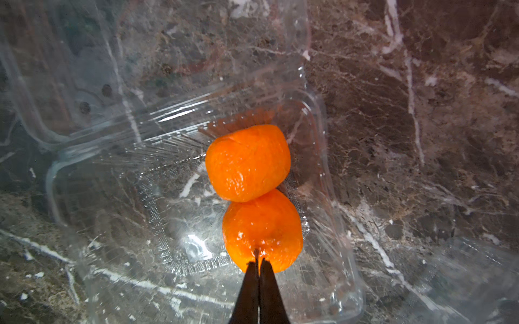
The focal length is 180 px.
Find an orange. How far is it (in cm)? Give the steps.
Position in the image: (262, 223)
Edge pixels: (225, 246), (300, 223)
Span in pixels = √((300 - 225)² + (246 - 223)²) = 78 px
Actual span ≈ 5.1 cm
Depth = focal length × actual span / span in pixels = 180 × 5.1 / 78 = 11.8 cm
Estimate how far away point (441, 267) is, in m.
0.16
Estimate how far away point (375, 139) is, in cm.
15.2
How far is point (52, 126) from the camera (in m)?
0.16
